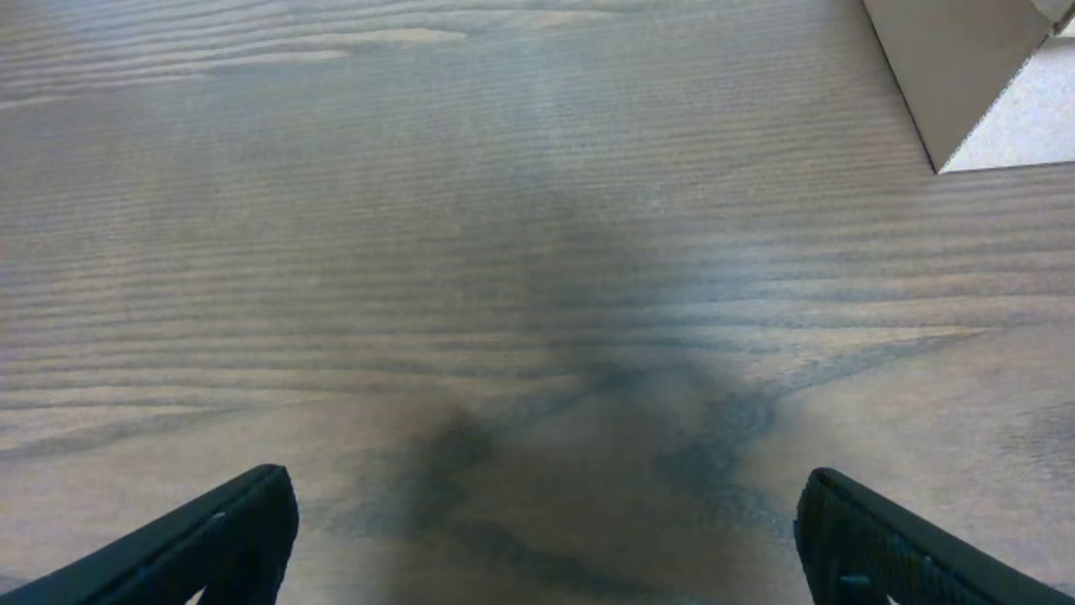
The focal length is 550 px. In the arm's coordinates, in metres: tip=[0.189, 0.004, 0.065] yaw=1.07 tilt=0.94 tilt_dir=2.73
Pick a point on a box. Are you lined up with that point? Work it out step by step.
Box: pixel (980, 52)
Where the gripper would land if lowered straight down: (567, 533)
Error right in the picture ≈ 0.140 m
Error up in the picture ≈ 0.139 m
Picture right, in the arm's axes = (cos(yaw), sin(yaw)) = (cos(1.07), sin(1.07)) = (0.480, 0.877)
Picture up, in the arm's axes = (-sin(yaw), cos(yaw)) = (-0.877, 0.480)
Move = error right × picture right + error up × picture up = 0.140 × (0.480, 0.877) + 0.139 × (-0.877, 0.480) = (-0.055, 0.190) m
New position = tip + move = (0.189, 0.004) + (-0.055, 0.190) = (0.134, 0.194) m
Length of the move = √((-0.055)² + 0.190²) = 0.198 m
Lined up (within 0.02 m)? 0.198 ≥ 0.02, so no
